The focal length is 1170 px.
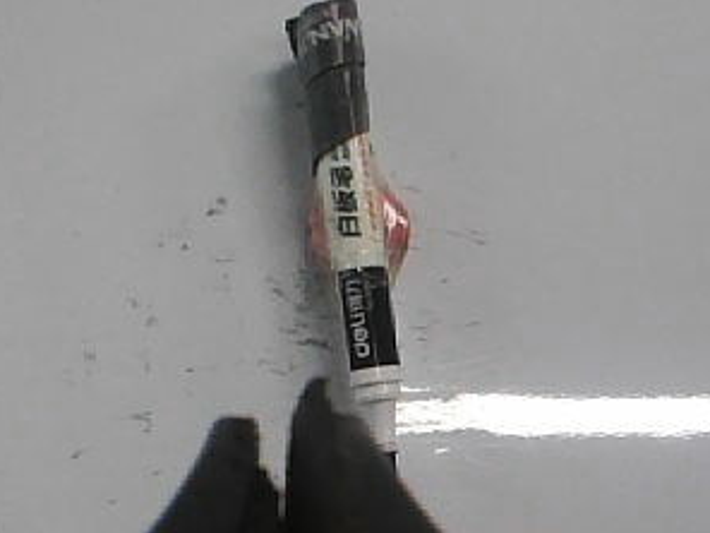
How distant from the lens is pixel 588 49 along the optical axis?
0.365m

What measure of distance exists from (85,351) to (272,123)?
88mm

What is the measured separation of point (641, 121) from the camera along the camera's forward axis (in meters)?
0.362

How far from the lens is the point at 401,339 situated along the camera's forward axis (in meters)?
0.348

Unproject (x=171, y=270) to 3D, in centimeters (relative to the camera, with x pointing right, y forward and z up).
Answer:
(-5.5, 34.8, -0.1)

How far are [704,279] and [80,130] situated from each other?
19.2 centimetres

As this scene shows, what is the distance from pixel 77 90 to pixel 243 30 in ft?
0.178

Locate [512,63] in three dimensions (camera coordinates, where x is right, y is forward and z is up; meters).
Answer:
(0.048, 0.363, 0.062)

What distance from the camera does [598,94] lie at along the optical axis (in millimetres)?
363

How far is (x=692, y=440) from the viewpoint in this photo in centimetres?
34.6

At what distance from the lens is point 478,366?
34.7cm

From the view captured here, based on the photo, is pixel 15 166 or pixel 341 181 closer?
pixel 341 181

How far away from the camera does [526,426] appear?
345mm

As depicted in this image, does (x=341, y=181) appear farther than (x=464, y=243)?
No

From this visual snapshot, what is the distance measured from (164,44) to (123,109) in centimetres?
2.4

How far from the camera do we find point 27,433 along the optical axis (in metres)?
0.338

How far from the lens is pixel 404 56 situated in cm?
36.2

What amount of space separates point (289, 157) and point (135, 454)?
0.325ft

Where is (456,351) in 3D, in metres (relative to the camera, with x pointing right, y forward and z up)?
(0.030, 0.348, -0.025)
